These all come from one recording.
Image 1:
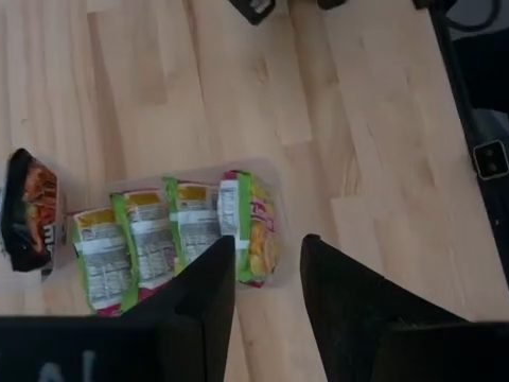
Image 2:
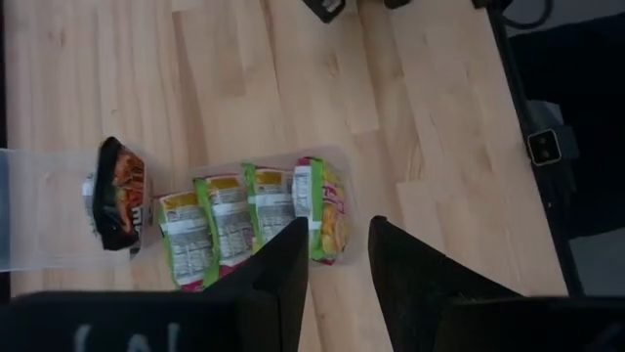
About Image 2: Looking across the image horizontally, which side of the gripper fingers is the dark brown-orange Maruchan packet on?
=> Left
